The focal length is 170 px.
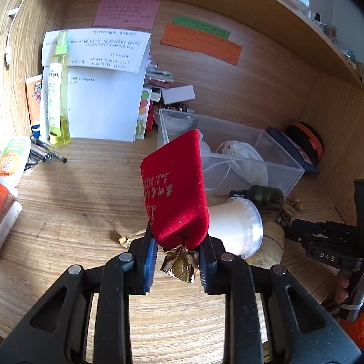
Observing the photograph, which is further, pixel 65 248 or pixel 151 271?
pixel 65 248

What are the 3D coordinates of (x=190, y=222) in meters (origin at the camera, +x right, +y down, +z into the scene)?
(0.004, 0.020, 0.084)

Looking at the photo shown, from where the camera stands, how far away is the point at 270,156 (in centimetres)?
34.8

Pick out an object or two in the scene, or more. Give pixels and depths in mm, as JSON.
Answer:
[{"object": "red pouch", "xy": [176, 193], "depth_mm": 85}]

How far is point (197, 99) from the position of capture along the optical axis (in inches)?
16.63

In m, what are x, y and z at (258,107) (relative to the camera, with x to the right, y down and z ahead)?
(0.239, -0.231, 0.460)

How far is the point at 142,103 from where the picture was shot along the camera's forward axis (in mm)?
297

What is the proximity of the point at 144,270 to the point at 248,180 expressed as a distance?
0.22 m

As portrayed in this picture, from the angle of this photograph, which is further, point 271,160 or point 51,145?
point 271,160

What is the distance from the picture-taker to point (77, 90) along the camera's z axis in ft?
0.79

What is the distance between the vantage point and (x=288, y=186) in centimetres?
28.2

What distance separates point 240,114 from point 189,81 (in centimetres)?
18.7

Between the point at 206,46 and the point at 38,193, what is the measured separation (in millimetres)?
461

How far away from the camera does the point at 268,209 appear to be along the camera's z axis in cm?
24.4

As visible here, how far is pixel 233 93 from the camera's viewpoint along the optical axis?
42.3cm

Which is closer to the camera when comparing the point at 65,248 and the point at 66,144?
the point at 65,248

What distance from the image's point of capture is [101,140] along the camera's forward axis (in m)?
0.31

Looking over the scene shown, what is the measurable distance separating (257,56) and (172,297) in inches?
21.64
